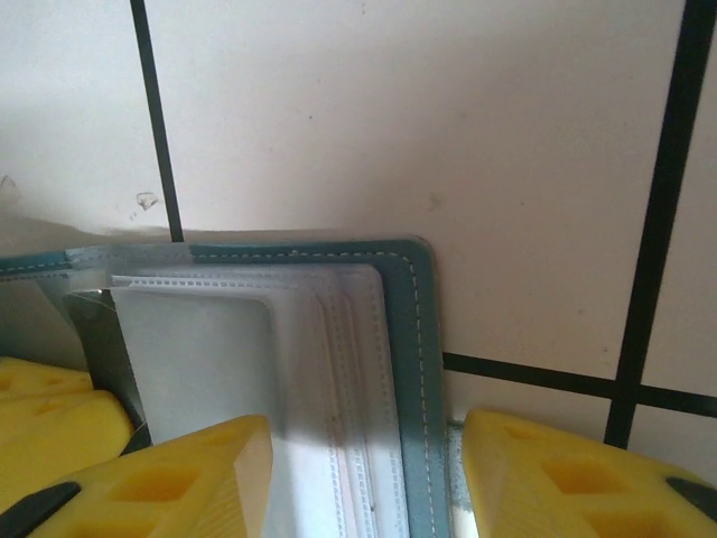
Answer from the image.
Can you tell if the spot at (378,499) is closer to the camera than the spot at (674,46)? No.
What is the depth value of the spot at (360,501)? Reply in plain English. The depth is 10.4cm.
Let me know the depth of the spot at (596,28). Reply in plain English. 6.3cm from the camera.
ok so the spot at (154,114) and the spot at (571,205), which one is further away from the camera in this shot
Reply in plain English. I'd go with the spot at (154,114).
